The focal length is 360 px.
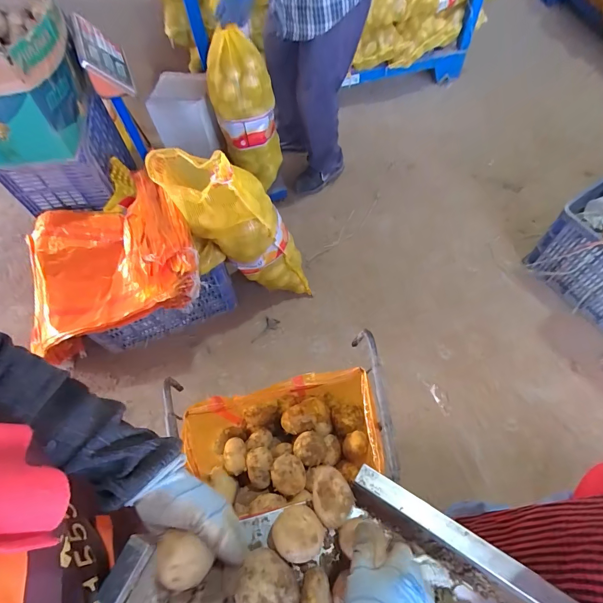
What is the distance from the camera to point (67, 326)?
41.78 inches

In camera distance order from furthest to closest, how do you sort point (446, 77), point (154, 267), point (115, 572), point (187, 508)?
point (446, 77), point (154, 267), point (115, 572), point (187, 508)

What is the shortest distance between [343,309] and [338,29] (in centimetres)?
87.2

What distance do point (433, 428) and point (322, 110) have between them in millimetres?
1243

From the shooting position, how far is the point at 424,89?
2075mm

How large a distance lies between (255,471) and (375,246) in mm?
1192

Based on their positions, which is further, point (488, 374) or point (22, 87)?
point (488, 374)

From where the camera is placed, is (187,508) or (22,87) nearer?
(187,508)

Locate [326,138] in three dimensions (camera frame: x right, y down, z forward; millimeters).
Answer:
(111, -652, 1609)

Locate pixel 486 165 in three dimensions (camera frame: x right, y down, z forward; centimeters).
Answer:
(90.4, -63.6, 181.8)

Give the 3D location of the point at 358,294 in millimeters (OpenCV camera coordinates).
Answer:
(229, -10, 1443)

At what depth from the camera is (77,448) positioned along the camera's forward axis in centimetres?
32.6

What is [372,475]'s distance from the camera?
411 mm

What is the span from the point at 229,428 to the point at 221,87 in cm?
117.6

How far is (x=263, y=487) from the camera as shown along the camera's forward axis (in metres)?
0.60

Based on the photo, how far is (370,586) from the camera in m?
0.30

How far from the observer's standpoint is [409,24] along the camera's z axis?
178.6 centimetres

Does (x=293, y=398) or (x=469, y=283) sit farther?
(x=469, y=283)

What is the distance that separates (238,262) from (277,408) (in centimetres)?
61.6

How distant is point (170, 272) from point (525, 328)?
4.150 feet

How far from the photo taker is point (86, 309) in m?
1.10

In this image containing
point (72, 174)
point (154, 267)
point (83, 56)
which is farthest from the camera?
point (72, 174)

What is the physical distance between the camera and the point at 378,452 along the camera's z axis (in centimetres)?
51.1
